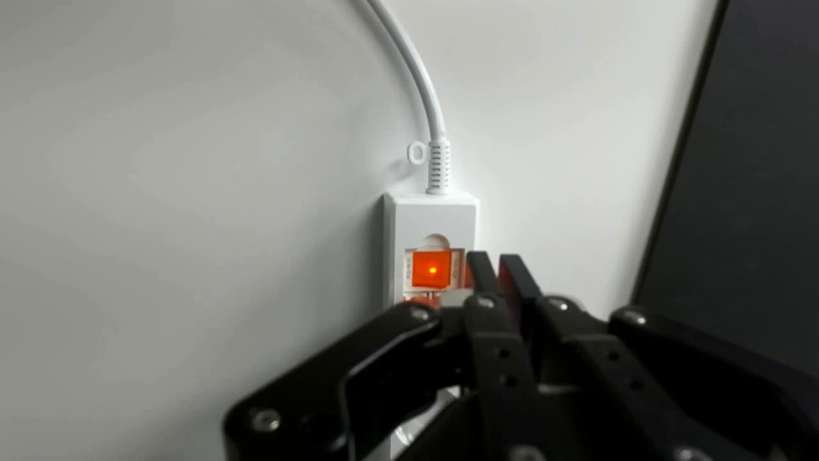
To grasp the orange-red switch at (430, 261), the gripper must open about 0.020 meters.
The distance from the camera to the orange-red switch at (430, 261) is 0.246 meters.
